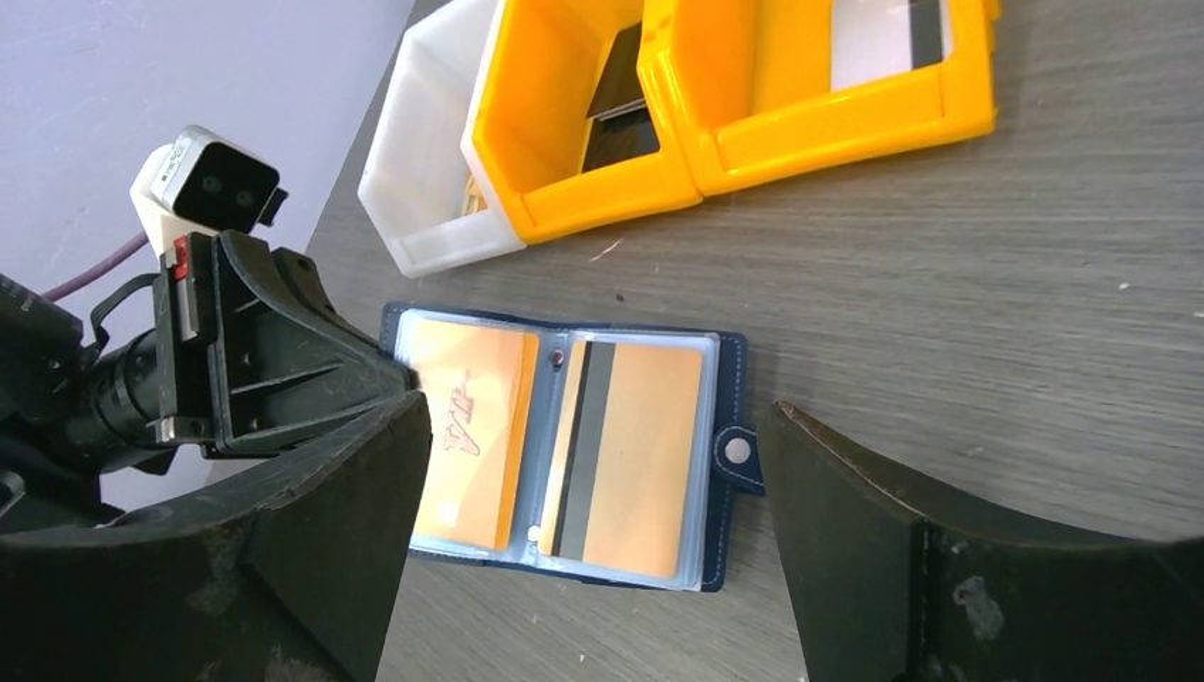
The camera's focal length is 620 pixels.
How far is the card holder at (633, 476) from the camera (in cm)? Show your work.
True size ≈ 9.5 cm
Edge pixels: (557, 574), (580, 324)
Size in the image = sqrt((580 - 557)^2 + (574 - 324)^2) = 251 px
Distance = focal length * true size / size in the image = 620 * 9.5 / 251 = 23.5 cm
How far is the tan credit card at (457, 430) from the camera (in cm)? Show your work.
True size ≈ 8.3 cm
Edge pixels: (443, 538), (472, 325)
Size in the image = sqrt((472 - 443)^2 + (538 - 325)^2) = 215 px
Distance = focal length * true size / size in the image = 620 * 8.3 / 215 = 23.9 cm
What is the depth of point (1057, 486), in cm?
19.5
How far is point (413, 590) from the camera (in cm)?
36.6
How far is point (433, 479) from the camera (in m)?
0.24
